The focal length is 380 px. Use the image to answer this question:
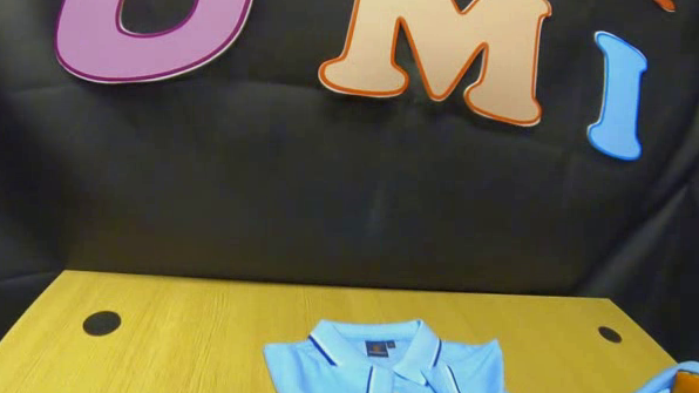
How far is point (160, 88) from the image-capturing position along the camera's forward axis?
1.289 ft

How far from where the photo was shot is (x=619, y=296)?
0.685m

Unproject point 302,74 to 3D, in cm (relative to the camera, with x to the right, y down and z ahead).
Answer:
(-5.3, -16.7, 42.4)

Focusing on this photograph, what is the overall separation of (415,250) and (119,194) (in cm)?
43.1

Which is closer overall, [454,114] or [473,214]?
[454,114]

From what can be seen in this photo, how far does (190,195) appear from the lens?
1.495 ft

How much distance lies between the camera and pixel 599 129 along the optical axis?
519 millimetres

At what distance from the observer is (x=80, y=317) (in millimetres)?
381

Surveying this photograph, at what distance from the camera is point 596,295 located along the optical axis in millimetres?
670

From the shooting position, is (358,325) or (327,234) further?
(327,234)

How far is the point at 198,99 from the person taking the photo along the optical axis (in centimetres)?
41.0

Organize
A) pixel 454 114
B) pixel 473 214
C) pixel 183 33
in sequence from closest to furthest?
pixel 183 33 < pixel 454 114 < pixel 473 214

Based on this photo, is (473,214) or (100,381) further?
(473,214)

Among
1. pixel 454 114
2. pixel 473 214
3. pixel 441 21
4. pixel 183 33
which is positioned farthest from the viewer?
pixel 473 214

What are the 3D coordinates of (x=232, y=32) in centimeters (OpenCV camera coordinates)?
(-12.8, -22.6, 38.6)

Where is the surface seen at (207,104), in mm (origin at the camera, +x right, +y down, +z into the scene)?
(-163, -131, 414)

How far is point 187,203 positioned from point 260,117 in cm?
15.7

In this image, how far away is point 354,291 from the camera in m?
0.555

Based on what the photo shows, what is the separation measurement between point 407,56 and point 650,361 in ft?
2.184

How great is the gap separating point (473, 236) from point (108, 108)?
21.58 inches

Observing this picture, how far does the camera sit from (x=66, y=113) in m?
0.369

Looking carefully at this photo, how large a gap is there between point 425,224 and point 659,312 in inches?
30.07

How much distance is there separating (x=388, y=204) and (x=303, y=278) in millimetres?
177
